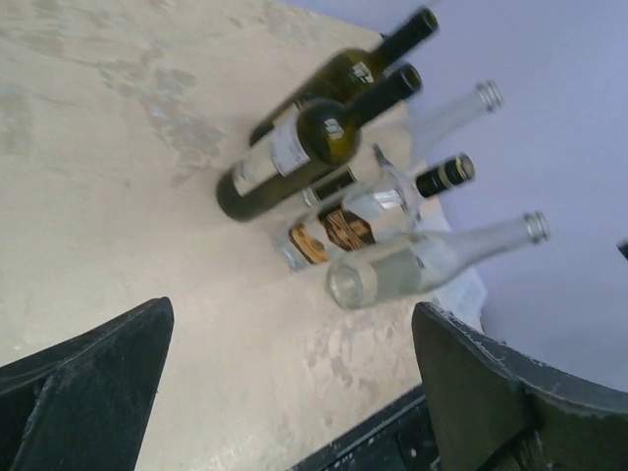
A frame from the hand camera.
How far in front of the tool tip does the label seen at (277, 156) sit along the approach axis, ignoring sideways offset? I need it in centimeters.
Around 27.7 centimeters
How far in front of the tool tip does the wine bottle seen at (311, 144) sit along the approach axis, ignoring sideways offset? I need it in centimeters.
Around 26.0 centimeters
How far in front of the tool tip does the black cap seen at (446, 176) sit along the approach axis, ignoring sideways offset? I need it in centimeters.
Around 23.3 centimeters
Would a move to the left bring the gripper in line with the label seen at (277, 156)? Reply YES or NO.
YES
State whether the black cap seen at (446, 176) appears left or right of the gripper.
Right
